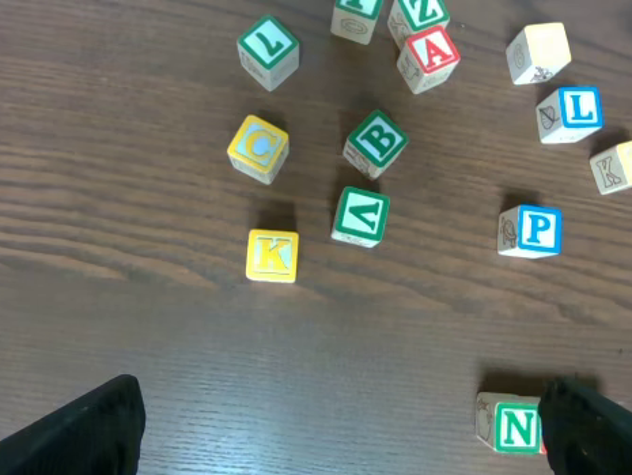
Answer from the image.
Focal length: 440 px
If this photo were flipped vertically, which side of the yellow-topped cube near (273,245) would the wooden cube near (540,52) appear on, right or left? Right.
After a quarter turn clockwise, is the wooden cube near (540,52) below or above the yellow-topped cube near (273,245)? Below.
